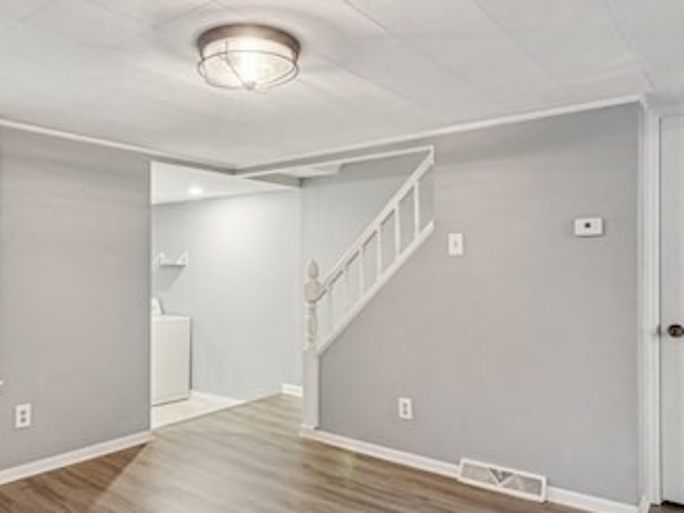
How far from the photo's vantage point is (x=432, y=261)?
3.75m

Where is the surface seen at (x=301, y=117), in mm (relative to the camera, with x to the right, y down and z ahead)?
(-260, -821, 3341)

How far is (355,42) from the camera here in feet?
7.42

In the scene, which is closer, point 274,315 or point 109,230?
point 109,230

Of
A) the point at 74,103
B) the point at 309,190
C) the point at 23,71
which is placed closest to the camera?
the point at 23,71

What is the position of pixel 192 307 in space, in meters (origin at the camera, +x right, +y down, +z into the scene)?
(-1.82, 0.61, 6.63)

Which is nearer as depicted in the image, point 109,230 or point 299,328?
point 109,230

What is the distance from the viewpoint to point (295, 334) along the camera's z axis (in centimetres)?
576

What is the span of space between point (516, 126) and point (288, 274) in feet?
9.94

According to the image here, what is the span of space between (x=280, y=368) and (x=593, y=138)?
147 inches

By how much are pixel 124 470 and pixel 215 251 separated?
3297 millimetres

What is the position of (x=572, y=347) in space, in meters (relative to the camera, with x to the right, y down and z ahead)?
(1.25, 0.50, 3.28)

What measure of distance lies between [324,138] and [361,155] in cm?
36

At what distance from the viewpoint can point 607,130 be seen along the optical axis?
320 cm

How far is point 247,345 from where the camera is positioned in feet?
19.9

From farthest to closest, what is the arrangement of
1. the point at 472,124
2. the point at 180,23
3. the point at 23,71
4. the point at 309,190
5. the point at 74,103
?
the point at 309,190 > the point at 472,124 > the point at 74,103 > the point at 23,71 > the point at 180,23

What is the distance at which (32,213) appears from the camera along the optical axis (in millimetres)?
3359

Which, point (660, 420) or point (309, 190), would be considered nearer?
point (660, 420)

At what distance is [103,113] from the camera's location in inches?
123

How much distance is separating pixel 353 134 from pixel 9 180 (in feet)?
7.15

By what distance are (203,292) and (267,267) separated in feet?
3.36

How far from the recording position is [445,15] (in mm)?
2064

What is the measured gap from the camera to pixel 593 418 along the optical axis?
10.6ft
